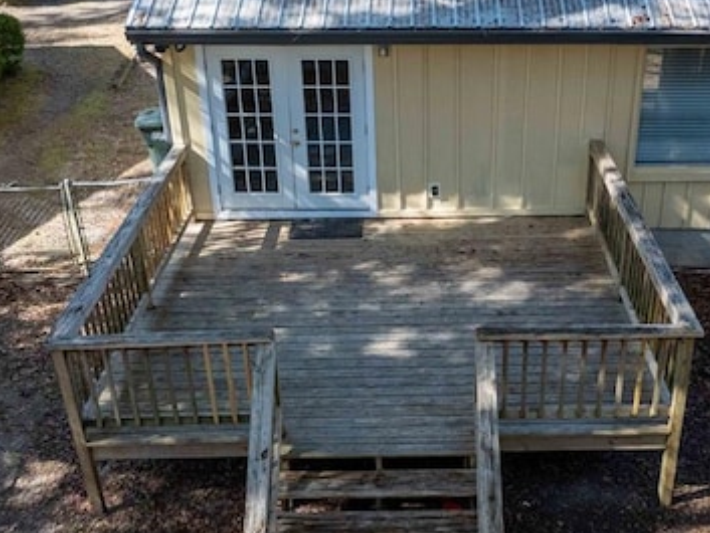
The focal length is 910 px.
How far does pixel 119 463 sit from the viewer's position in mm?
7042

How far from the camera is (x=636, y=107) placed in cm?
843

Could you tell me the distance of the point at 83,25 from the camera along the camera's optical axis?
21.2m

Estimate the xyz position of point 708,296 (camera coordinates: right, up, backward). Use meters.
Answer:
(3.50, -0.30, -8.78)

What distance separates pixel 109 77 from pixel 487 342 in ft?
44.5

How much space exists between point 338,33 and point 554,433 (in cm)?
398

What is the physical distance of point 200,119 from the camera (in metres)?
8.72

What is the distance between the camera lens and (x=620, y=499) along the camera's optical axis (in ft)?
20.4

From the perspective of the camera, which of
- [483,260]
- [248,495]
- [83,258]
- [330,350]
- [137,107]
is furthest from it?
[137,107]

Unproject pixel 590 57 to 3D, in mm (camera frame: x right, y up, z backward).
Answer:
(2151, 1913, -8262)

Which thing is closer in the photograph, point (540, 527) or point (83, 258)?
point (540, 527)

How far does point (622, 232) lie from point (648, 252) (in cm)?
109

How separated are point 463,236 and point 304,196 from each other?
1.61 m

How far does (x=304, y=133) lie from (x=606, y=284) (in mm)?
3133

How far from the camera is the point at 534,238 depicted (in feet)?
28.1

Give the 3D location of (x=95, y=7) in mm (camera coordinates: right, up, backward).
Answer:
(-6139, 6176, -22720)

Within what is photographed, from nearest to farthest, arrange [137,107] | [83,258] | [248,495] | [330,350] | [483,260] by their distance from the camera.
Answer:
1. [248,495]
2. [330,350]
3. [483,260]
4. [83,258]
5. [137,107]

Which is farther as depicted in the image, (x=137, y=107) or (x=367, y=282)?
(x=137, y=107)

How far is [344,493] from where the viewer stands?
5768mm

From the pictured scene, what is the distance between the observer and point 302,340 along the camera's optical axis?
280 inches

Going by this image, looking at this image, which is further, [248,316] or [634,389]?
[248,316]

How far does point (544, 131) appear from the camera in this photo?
858 cm

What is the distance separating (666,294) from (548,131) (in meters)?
3.07
